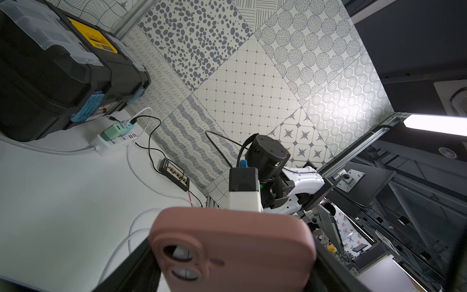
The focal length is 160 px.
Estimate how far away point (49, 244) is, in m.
0.241
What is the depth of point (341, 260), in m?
0.745
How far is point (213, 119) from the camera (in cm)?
72.5
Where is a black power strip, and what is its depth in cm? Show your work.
Location: (167, 168)
Endpoints: (160, 163), (189, 186)
Apparent span = √((189 - 160)² + (186 - 163)²) = 37 px
True span ≈ 14.1 cm
Distance = focal length × true span / apparent span = 160 × 14.1 / 37 = 61.0 cm
